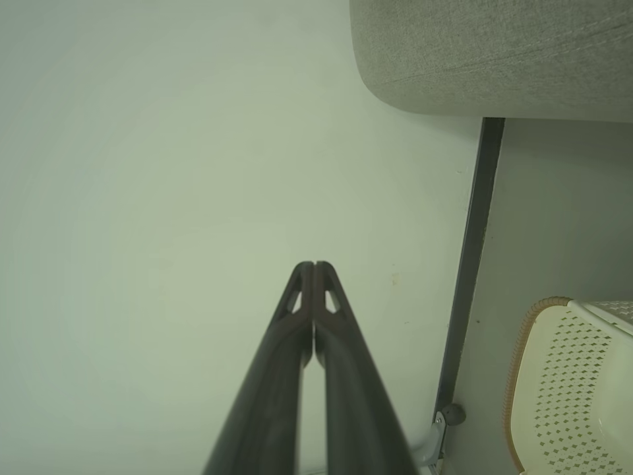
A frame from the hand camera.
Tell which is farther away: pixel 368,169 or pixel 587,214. Pixel 368,169.
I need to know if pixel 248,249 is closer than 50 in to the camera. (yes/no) Yes.
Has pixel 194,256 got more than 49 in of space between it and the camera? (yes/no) No.
